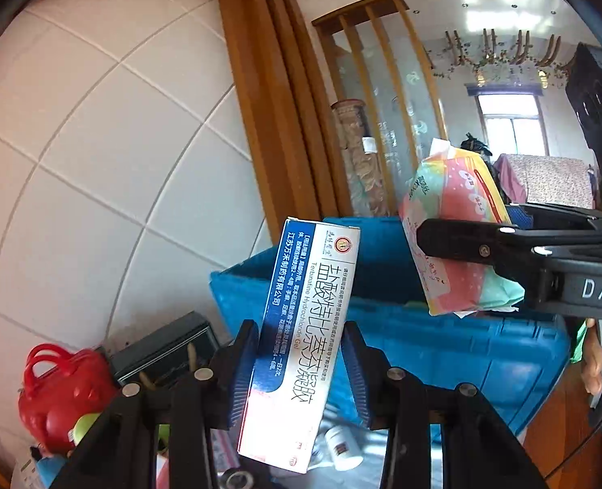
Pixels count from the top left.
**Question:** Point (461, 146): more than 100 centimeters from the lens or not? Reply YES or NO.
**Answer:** YES

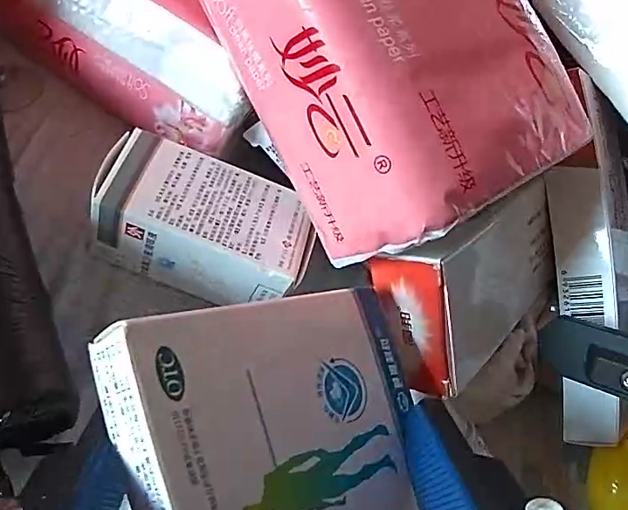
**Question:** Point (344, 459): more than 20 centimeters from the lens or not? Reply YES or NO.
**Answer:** NO

